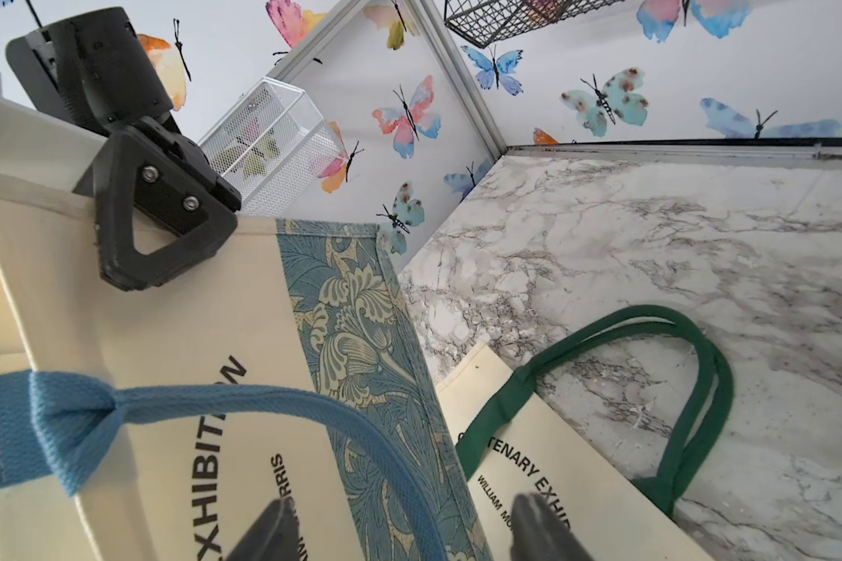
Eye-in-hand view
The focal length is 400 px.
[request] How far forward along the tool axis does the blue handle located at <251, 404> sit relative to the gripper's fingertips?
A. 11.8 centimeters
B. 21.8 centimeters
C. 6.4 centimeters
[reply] C. 6.4 centimeters
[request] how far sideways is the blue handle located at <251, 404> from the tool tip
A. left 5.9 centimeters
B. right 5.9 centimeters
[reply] A. left 5.9 centimeters
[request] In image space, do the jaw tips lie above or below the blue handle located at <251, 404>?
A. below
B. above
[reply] A. below
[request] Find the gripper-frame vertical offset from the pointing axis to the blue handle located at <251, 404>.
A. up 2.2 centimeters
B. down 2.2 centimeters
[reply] B. down 2.2 centimeters
